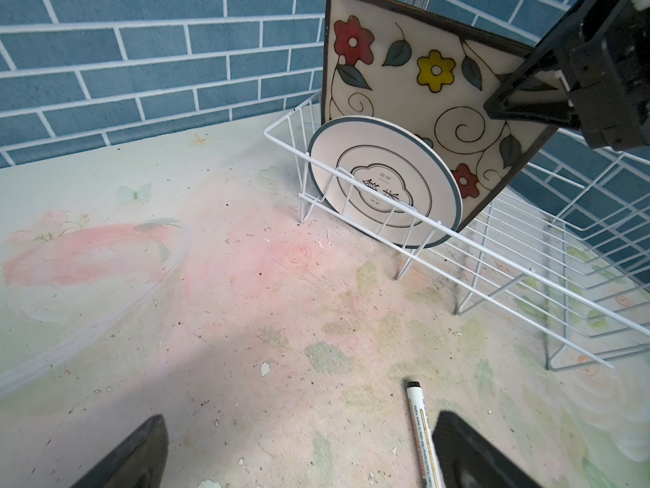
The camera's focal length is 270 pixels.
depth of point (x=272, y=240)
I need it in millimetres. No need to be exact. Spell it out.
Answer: three hundred sixty millimetres
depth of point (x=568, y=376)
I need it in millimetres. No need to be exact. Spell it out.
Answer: three hundred thirty-five millimetres
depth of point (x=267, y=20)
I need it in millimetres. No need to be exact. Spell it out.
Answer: four hundred seventy-four millimetres
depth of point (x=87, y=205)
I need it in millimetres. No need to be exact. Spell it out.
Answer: three hundred thirty-two millimetres
